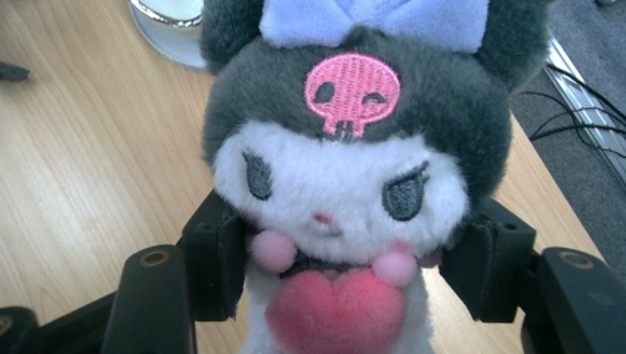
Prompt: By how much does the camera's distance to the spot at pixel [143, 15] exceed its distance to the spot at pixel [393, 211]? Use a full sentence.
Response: With the spot at pixel [393, 211] set to zero depth, the spot at pixel [143, 15] sits at 0.252 m.

